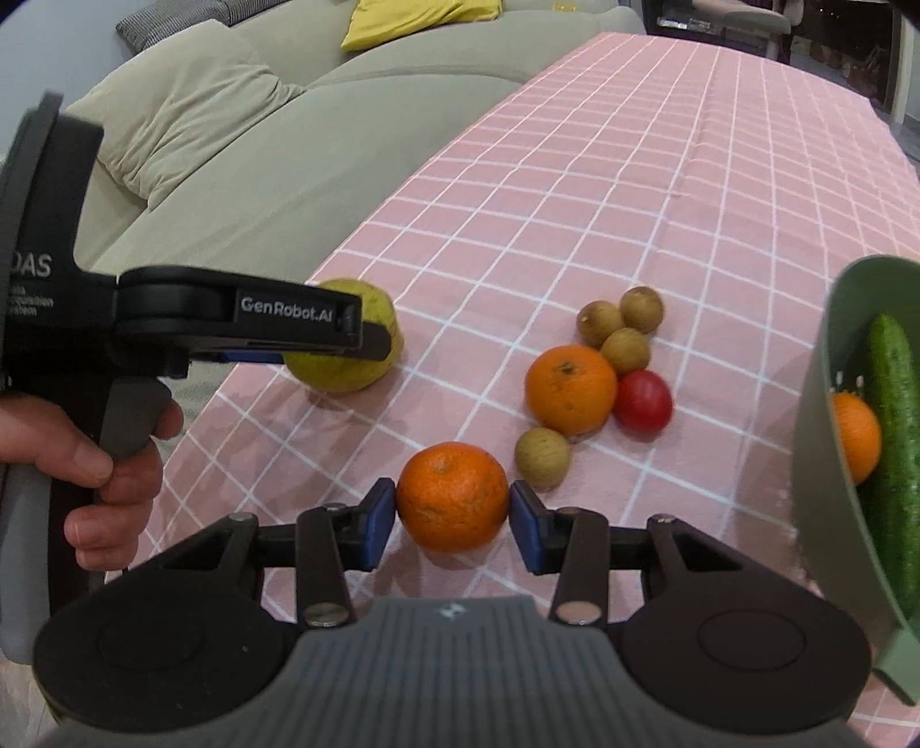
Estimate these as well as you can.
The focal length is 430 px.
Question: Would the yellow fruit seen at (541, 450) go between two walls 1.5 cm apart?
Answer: No

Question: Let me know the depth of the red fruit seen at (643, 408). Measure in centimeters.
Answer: 18.6 cm

